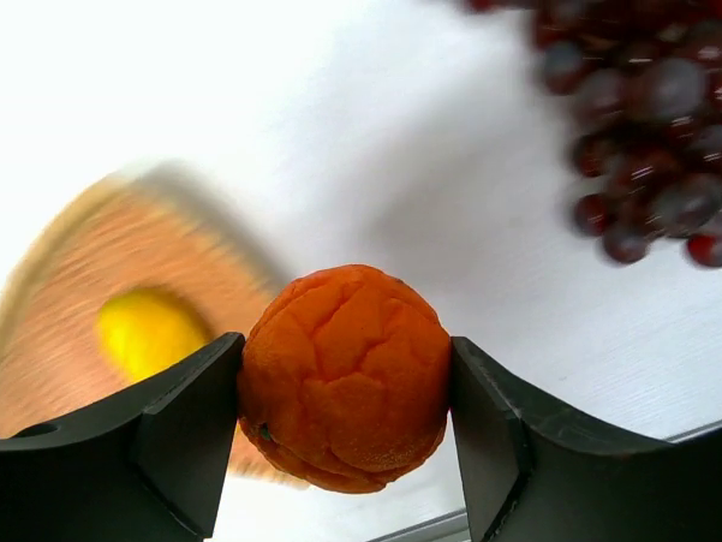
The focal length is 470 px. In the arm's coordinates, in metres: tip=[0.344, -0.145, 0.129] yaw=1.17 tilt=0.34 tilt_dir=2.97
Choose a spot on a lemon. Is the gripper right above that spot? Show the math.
Lemon: at (148, 329)
Where the gripper would land: (345, 346)
Offset right in the picture: about -0.121 m
Offset up in the picture: about -0.061 m (measured in the arm's xy plane; from this camera angle, the point appears above the landing spot)
Picture right, in the arm's axes = (cos(yaw), sin(yaw)) = (cos(1.17), sin(1.17)) = (0.390, 0.921)
Picture up, in the arm's axes = (-sin(yaw), cos(yaw)) = (-0.921, 0.390)
Move = offset right * picture right + offset up * picture up = -0.121 * (0.390, 0.921) + (-0.061) * (-0.921, 0.390) = (0.009, -0.135) m
New position = tip + move = (0.344, -0.145) + (0.009, -0.135) = (0.353, -0.280) m
Distance to move = sqrt(0.009^2 + (-0.135)^2) = 0.135 m
Lined up (within 0.02 m)? 0.135 >= 0.02, so no
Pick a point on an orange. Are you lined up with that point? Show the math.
Orange: at (342, 379)
Where the gripper would land: (345, 346)
Offset right in the picture: about 0.004 m
Offset up in the picture: about 0.018 m (measured in the arm's xy plane; from this camera angle, the point appears below the landing spot)
Picture right, in the arm's axes = (cos(yaw), sin(yaw)) = (cos(1.17), sin(1.17)) = (0.390, 0.921)
Picture up, in the arm's axes = (-sin(yaw), cos(yaw)) = (-0.921, 0.390)
Move = offset right * picture right + offset up * picture up = 0.004 * (0.390, 0.921) + 0.018 * (-0.921, 0.390) = (-0.015, 0.011) m
New position = tip + move = (0.344, -0.145) + (-0.015, 0.011) = (0.329, -0.134) m
Distance to move = sqrt((-0.015)^2 + 0.011^2) = 0.019 m
Lined up (within 0.02 m)? 0.019 < 0.02, so yes
